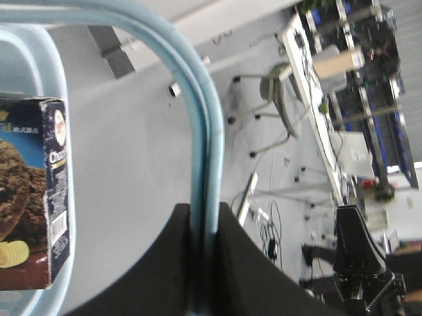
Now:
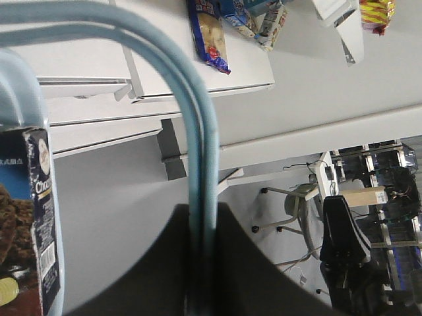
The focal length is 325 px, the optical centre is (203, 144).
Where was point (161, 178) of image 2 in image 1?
[107, 78]
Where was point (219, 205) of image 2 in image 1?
on the gripper
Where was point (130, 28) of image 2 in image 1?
moved
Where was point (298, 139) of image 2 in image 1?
out of view
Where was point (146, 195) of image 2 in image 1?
[91, 99]
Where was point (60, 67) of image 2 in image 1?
out of view
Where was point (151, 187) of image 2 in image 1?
[95, 90]
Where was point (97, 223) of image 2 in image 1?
hidden
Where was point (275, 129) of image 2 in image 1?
out of view
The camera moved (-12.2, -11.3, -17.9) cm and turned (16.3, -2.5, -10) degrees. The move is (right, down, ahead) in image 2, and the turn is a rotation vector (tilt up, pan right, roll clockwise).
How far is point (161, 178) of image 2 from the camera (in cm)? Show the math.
Match in image 1: (107, 78)
Lens distortion: small
Corrected for the turn = (107, 78) rotated by (-16.3, 2.5, 10) degrees = (129, 157)
Shift in x = 129 − 161 = -32 px
Pixels from centre = 129 − 203 = -74 px
Depth = (focal length × move right − pixels from centre × move ahead) / shift = (325 × (-12.2) − (-74) × (-17.9)) / (-32) = (-3965 − 1324.6) / (-32) = -5289.6 / (-32) = 165.3 cm
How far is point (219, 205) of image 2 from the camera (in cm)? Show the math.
Match in image 1: it moves with the camera, so can't triangulate
Depth ≈ 10.9 cm
